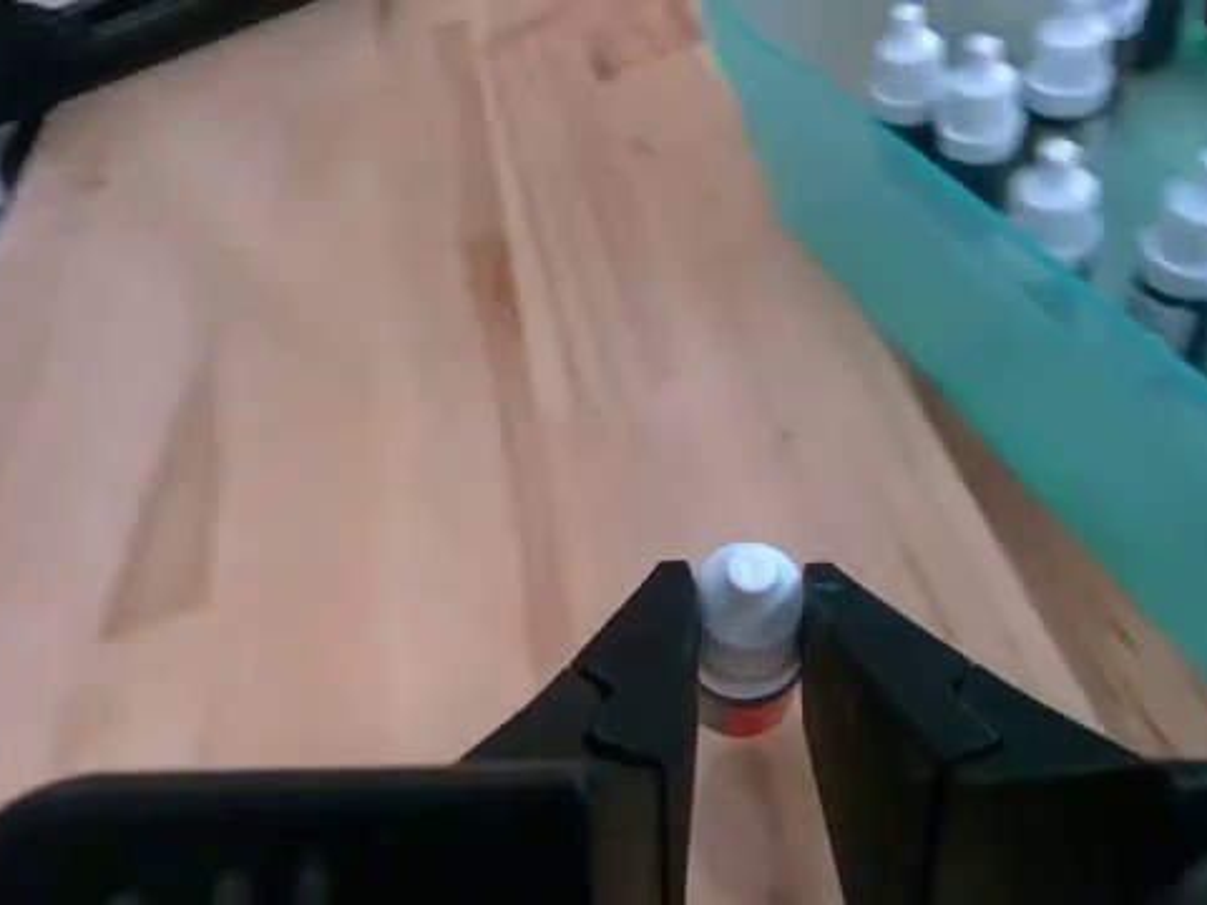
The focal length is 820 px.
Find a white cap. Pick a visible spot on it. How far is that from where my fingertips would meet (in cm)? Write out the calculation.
Where the fingertips would meet: at (755, 596), depth ≈ 10.9 cm
White cap: at (748, 576), depth ≈ 9.8 cm
Ahead = object depth − fingertip depth = 9.8 − 10.9 = -1.1 cm
Right of the fingertips ≈ -0.2 cm
Down from the fingertips ≈ -0.4 cm
Total distance = √(ahead² + right² + down²) = √((-1.1)² + (-0.2)² + (-0.4)²) = 1.2 cm
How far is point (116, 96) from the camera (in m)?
0.415
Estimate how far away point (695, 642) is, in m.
0.088
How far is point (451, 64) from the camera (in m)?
0.345
